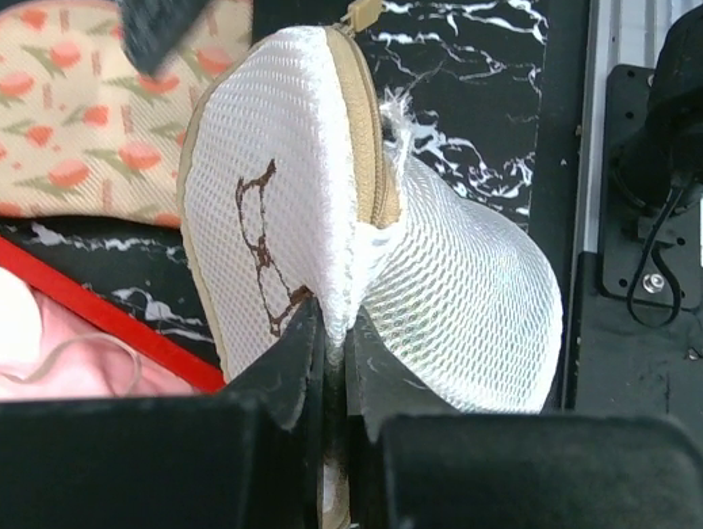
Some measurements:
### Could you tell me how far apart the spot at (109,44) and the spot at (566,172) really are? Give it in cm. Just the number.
37.6

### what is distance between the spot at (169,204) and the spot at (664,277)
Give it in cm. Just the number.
35.9

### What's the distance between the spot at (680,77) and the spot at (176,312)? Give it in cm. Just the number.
34.9

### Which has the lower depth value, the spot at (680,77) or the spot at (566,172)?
spot at (680,77)

